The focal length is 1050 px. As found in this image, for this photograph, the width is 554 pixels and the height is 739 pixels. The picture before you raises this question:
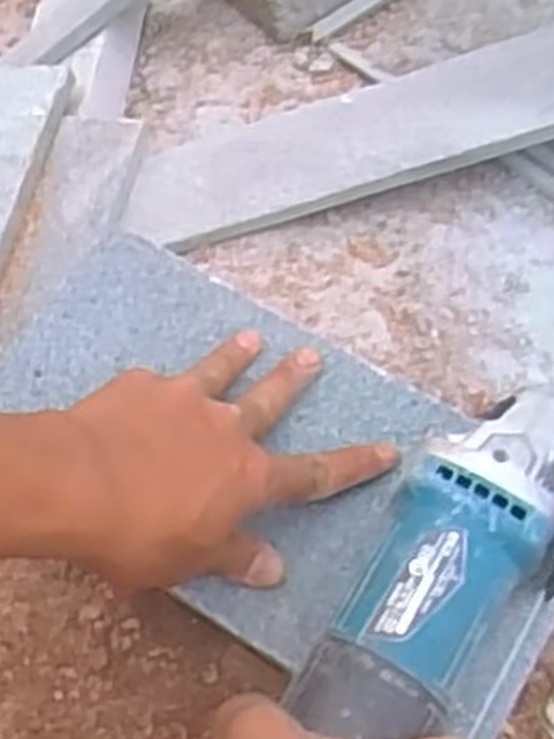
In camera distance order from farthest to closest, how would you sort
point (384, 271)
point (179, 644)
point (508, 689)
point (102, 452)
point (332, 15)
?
point (332, 15), point (384, 271), point (179, 644), point (508, 689), point (102, 452)

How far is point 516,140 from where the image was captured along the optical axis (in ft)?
2.108

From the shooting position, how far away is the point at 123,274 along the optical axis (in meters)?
0.563

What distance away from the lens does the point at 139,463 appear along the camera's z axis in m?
0.414

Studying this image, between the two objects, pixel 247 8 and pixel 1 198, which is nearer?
pixel 1 198

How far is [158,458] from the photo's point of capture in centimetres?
42.1

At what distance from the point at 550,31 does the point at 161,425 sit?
0.400 metres

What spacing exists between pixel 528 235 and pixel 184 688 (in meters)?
0.343

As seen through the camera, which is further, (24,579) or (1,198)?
(1,198)

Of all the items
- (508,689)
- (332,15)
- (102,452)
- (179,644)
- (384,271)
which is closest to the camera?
(102,452)

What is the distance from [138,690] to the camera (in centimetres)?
52.9

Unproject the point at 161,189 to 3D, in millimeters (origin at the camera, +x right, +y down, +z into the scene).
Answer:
(-75, -117, 674)

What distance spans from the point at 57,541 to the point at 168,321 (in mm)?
198

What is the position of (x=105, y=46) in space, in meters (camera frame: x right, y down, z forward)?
(-0.126, -0.236, 0.752)

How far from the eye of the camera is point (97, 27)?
0.748 metres

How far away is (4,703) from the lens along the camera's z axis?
526mm

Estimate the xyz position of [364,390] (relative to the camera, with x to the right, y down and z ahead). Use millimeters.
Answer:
(43, 10, 531)

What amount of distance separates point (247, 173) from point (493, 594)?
0.336m

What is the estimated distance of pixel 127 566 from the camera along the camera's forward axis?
0.408 metres

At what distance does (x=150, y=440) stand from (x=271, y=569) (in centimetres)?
10.2

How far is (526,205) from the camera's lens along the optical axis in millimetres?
673

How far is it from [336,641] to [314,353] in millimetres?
164

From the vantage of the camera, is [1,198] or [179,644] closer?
[179,644]
